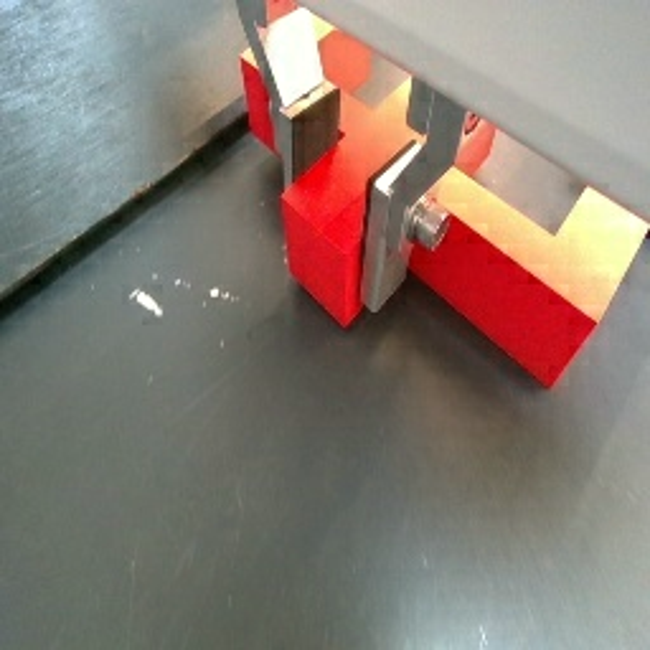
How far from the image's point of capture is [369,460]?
4.90 inches

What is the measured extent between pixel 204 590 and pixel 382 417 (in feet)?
0.215

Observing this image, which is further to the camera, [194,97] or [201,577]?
[194,97]

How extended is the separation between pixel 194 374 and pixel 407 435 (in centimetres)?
7.6

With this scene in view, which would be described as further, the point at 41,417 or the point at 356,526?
the point at 41,417

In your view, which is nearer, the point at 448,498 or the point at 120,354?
the point at 448,498

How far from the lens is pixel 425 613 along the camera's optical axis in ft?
0.340

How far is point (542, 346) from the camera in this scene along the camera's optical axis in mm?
132

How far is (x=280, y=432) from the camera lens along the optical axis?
131 millimetres

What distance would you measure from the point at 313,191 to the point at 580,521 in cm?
11.3

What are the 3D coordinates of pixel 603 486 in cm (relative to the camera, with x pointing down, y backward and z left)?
(3.5, -11.7, -8.5)

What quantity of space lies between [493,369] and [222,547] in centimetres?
9.9

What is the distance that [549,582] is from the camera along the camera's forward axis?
0.106 meters

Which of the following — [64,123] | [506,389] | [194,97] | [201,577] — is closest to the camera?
[201,577]

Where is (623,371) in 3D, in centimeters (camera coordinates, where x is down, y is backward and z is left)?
(1.1, -13.5, -10.5)

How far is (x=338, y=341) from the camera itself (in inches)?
5.79

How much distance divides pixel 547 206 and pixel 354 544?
0.142 meters

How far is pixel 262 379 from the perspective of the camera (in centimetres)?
14.1

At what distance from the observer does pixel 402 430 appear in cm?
12.9

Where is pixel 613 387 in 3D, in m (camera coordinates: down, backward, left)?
(0.015, -0.132, -0.100)

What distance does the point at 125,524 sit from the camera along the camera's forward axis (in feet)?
0.389

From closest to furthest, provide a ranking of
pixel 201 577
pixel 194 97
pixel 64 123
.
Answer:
pixel 201 577 < pixel 64 123 < pixel 194 97

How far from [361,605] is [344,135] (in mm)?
125
